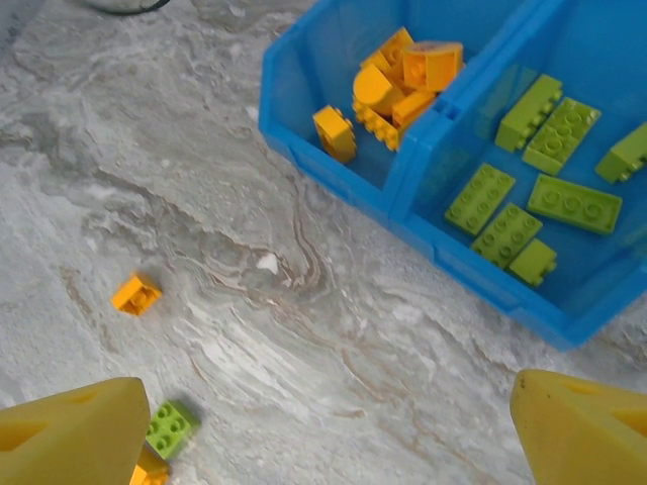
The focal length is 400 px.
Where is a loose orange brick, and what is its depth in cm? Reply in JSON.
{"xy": [135, 293], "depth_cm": 35.6}
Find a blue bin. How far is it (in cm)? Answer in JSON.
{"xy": [303, 153], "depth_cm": 34.2}
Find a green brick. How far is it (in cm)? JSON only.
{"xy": [170, 424], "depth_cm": 31.0}
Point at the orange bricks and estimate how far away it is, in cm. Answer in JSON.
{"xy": [399, 76], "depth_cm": 38.3}
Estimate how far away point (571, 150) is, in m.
0.32
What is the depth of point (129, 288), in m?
0.35
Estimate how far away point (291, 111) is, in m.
0.36
